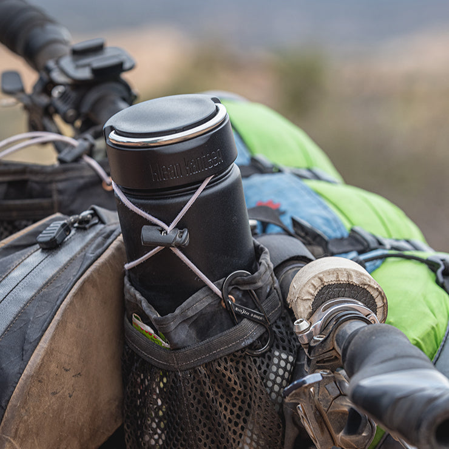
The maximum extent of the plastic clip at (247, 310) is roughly 1.9 in.
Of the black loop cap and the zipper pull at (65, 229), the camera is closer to the black loop cap.
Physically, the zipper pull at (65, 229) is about 1.6 in in length.
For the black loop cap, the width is 2.6 in.
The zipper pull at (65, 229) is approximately 0.4 in in width.
